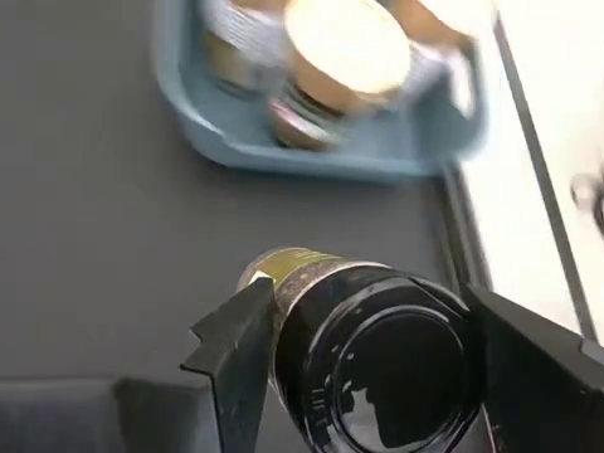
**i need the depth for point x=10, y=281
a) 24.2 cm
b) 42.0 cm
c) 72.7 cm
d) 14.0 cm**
a) 24.2 cm

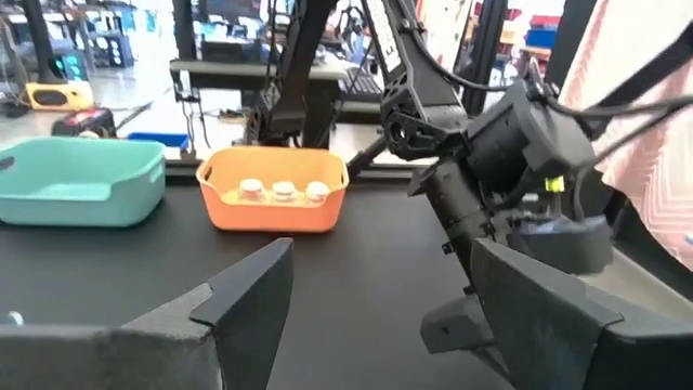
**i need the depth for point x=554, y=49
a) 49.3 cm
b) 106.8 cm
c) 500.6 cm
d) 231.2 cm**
d) 231.2 cm

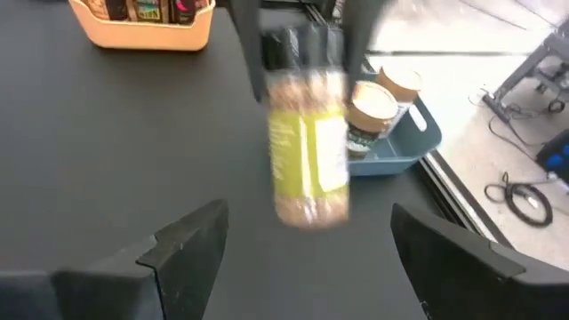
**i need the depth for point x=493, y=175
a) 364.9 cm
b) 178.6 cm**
b) 178.6 cm

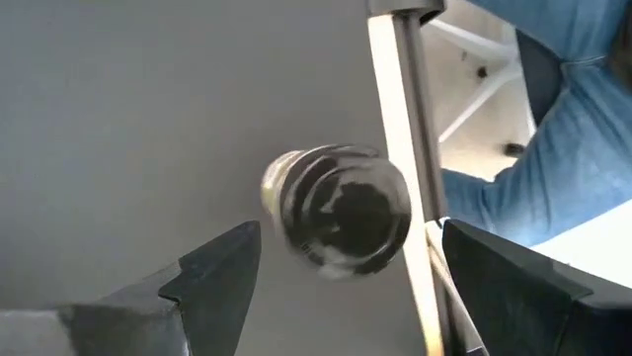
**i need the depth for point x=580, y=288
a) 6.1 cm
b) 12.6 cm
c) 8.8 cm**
a) 6.1 cm

